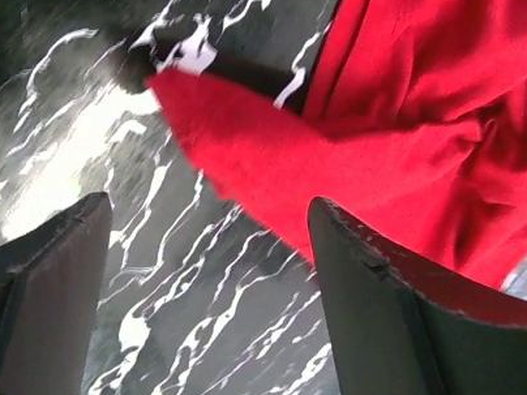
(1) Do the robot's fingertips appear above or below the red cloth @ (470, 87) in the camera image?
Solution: Below
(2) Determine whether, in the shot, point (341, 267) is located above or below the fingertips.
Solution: Below
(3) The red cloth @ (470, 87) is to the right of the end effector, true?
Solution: Yes
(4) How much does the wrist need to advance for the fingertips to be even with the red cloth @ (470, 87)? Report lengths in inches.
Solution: 4.2
